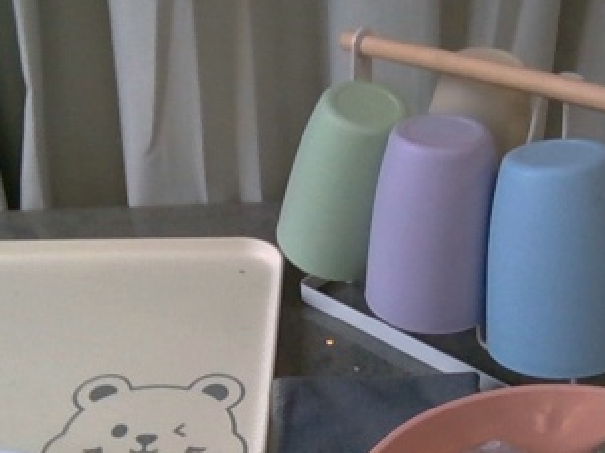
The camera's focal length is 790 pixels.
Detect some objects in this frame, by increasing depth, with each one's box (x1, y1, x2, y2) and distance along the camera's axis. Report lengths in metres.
purple cup: [366, 115, 498, 334], 0.416 m
green cup: [277, 81, 407, 281], 0.464 m
beige cup: [427, 47, 530, 156], 0.483 m

